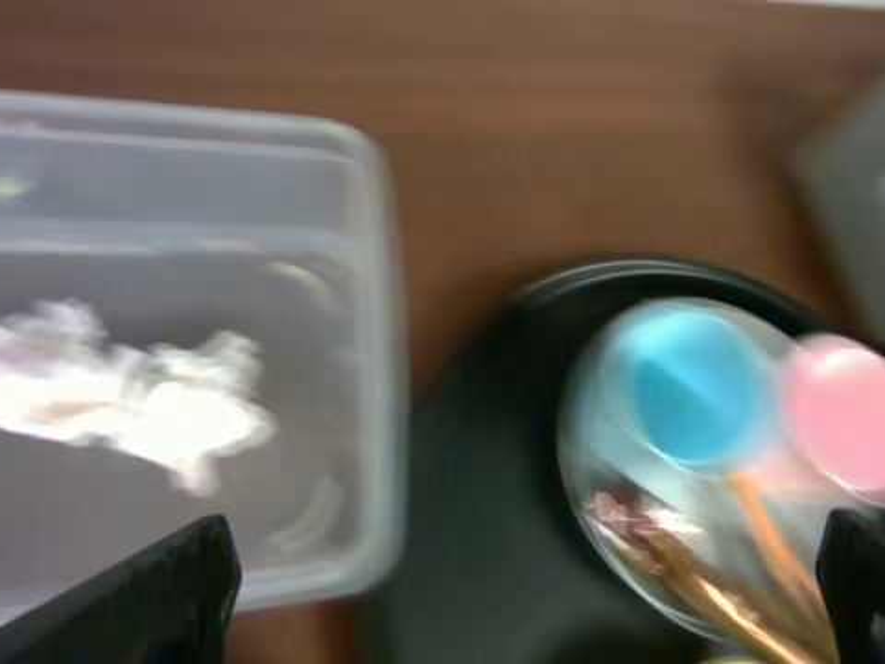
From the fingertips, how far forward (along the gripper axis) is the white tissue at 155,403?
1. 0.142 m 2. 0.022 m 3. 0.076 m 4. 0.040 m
1
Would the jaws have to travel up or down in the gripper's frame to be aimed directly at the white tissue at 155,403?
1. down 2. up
1
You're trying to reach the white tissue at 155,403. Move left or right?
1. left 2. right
1
